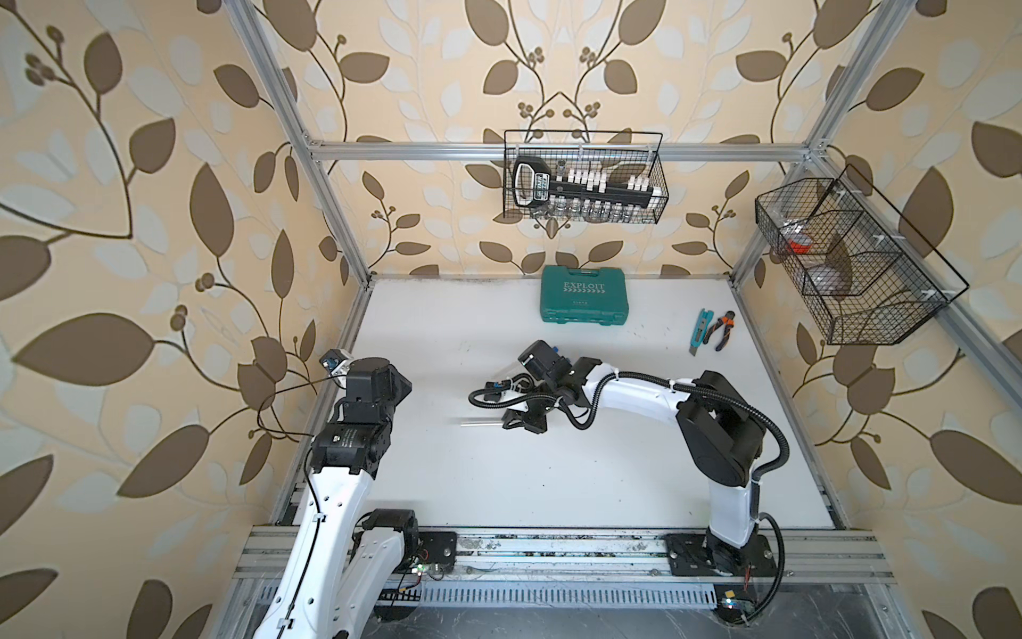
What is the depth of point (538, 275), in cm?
124.5
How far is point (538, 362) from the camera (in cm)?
72.6
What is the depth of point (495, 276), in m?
1.26
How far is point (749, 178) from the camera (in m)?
1.00
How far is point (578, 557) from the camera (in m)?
0.76
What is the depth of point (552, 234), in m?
1.15
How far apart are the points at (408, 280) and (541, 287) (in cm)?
41.7
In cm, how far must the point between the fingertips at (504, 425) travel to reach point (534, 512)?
18.5
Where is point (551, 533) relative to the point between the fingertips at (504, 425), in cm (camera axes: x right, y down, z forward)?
9.8, 19.7, -7.2
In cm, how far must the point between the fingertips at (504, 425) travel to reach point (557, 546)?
25.4
